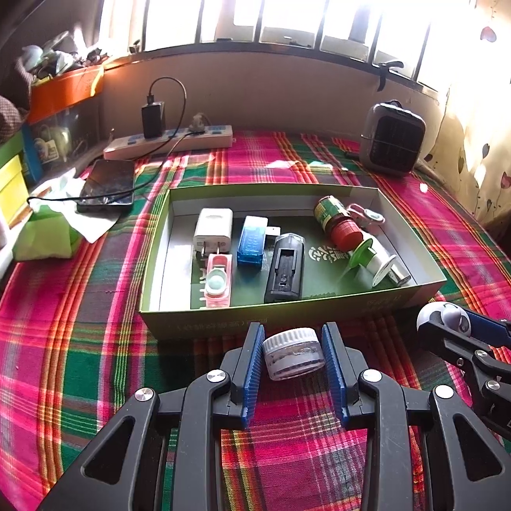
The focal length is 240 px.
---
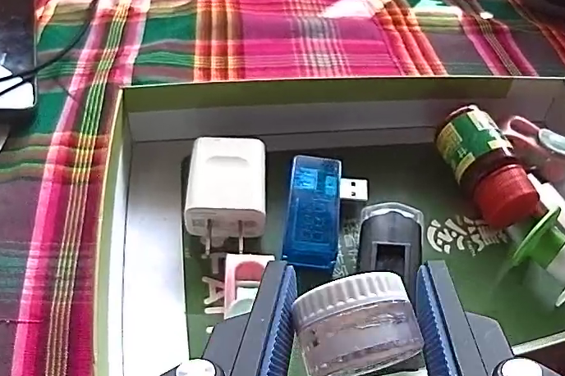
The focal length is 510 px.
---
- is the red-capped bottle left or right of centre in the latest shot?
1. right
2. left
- 1. right
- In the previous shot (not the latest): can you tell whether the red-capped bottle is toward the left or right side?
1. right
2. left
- 1. right
